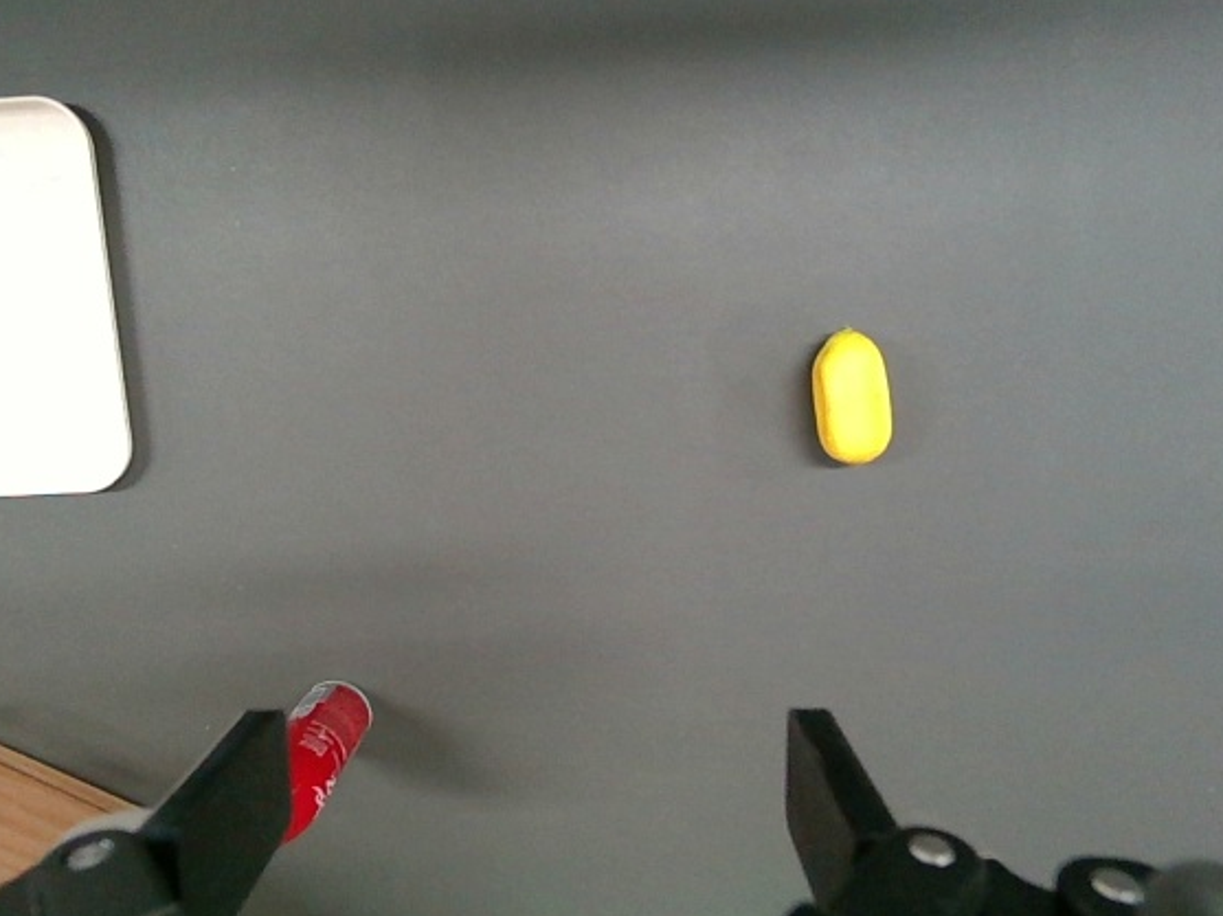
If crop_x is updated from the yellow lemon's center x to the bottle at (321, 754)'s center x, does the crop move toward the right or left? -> Left
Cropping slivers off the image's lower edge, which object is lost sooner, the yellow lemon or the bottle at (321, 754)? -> The bottle
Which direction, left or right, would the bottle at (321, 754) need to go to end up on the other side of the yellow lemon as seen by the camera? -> Right
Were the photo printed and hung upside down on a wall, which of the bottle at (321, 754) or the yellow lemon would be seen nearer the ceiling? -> The bottle
